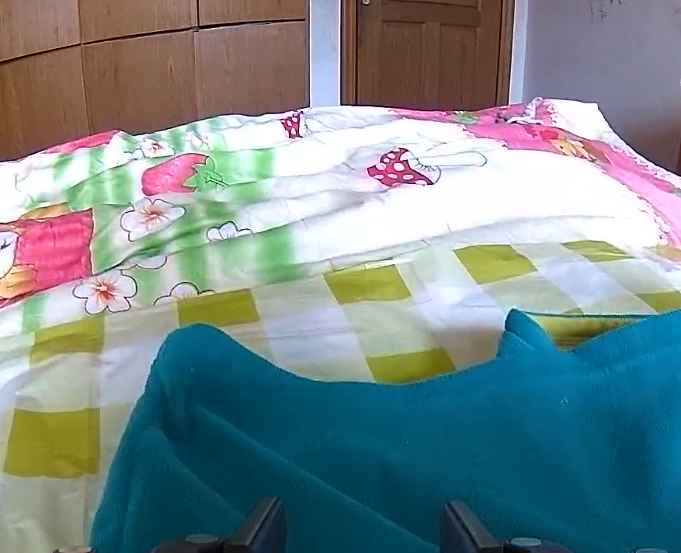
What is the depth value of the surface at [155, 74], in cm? It's about 193.0 cm away.
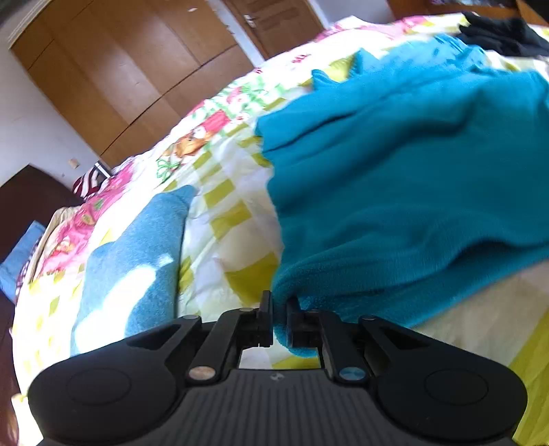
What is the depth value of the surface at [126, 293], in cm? It's about 27.1 cm away.
